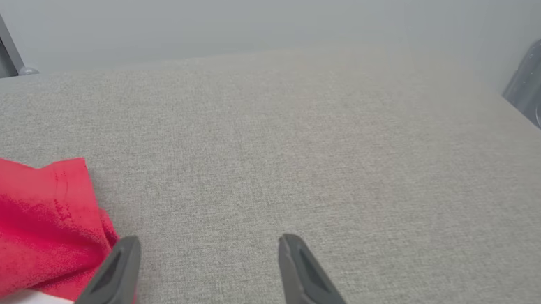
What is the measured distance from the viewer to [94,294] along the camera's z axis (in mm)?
73

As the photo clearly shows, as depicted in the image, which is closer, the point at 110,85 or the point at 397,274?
the point at 397,274

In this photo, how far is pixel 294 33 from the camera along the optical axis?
2.130ft

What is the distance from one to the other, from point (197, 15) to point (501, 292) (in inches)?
22.07

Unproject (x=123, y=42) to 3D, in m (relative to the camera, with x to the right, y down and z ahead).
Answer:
(-0.250, -0.189, 0.592)

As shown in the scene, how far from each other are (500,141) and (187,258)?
0.794 feet

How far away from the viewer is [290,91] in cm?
31.0

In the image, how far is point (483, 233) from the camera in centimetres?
20.7

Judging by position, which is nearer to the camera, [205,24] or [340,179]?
[340,179]

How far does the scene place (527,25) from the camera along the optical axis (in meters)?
0.72

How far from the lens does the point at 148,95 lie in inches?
11.54

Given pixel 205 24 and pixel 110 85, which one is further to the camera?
pixel 205 24

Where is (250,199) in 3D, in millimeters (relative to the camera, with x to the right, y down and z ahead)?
(-12, 28, 207)

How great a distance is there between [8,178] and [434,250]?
230mm

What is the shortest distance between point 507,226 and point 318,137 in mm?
123

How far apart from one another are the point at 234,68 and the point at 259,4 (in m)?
0.30

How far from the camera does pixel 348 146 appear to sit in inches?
10.07

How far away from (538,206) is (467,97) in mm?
125

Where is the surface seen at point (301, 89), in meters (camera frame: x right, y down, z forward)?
(0.025, -0.051, 0.314)

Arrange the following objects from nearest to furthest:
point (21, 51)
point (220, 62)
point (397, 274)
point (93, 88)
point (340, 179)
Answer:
1. point (397, 274)
2. point (340, 179)
3. point (93, 88)
4. point (220, 62)
5. point (21, 51)

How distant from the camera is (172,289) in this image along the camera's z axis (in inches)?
6.08

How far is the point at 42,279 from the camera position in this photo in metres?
0.14

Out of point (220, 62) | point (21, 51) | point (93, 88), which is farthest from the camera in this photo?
point (21, 51)
